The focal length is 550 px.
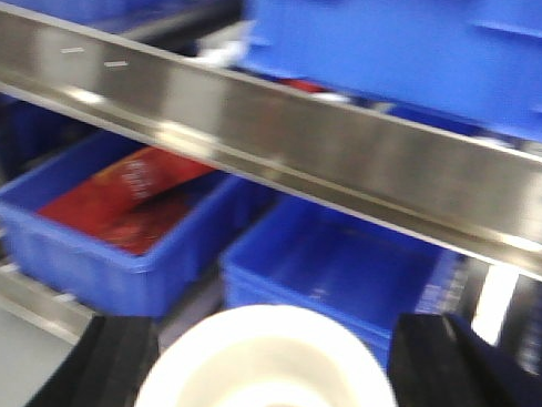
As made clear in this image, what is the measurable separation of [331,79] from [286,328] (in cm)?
45.6

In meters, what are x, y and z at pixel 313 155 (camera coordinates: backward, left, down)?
(-0.493, -0.038, -0.043)

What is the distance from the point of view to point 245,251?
0.967m

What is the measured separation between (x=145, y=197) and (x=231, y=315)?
1029mm

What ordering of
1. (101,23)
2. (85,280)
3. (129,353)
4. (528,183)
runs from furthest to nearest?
(85,280) → (101,23) → (528,183) → (129,353)

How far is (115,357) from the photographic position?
10.0cm

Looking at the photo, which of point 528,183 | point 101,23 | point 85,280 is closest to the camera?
point 528,183

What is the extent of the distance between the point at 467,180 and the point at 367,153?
0.083 m

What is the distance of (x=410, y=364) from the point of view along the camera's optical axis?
10.1cm

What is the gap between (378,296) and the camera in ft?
3.378

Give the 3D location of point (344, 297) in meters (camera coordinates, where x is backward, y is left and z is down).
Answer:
(-1.053, -0.141, 0.181)

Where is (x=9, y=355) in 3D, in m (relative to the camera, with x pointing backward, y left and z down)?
(-1.052, 0.497, 0.289)

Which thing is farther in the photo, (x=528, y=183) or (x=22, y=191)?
(x=22, y=191)

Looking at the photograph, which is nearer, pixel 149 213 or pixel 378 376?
pixel 378 376

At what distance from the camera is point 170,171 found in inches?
43.92

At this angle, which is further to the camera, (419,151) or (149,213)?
(149,213)

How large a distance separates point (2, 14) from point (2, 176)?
24.43 inches

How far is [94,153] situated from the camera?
3.860 feet

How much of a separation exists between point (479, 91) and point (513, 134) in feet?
0.166

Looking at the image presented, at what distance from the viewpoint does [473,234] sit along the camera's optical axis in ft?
1.517

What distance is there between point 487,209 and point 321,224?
0.760 meters

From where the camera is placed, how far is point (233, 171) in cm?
54.9

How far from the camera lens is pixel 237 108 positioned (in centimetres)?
51.3
